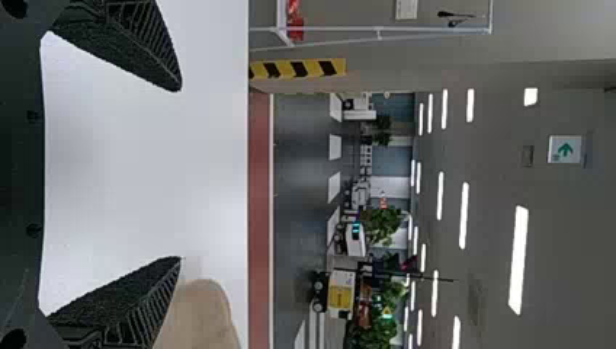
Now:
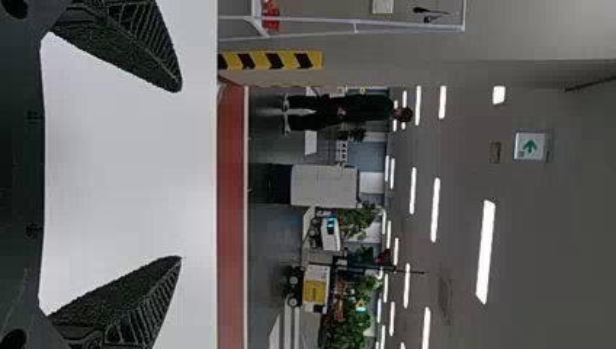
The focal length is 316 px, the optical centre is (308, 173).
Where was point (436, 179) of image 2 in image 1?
[465, 184]
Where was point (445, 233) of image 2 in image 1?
[474, 239]
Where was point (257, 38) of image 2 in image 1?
[282, 48]
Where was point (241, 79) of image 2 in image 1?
[267, 87]
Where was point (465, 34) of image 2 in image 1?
[492, 36]
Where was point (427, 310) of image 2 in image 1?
[457, 319]
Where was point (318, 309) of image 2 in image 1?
[344, 315]
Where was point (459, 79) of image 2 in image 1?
[487, 81]
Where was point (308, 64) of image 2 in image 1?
[332, 71]
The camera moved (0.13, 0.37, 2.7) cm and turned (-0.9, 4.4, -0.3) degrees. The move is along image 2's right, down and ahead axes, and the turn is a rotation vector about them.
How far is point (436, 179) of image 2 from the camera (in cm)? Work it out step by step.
Match in image 1: (465, 184)
Lens distortion: small
Without the rotation = (465, 184) rotated by (0.9, -4.4, 0.3) degrees = (436, 179)
Shift in x = 436 - 436 = 0 px, too small to triangulate
Depth by eye ≈ 629.9 cm
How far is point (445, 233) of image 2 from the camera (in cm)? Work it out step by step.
Match in image 1: (474, 239)
Lens distortion: small
Without the rotation = (474, 239) rotated by (0.9, -4.4, 0.3) degrees = (443, 232)
Shift in x = 443 - 445 = -2 px, too small to triangulate
Depth by eye ≈ 558.6 cm
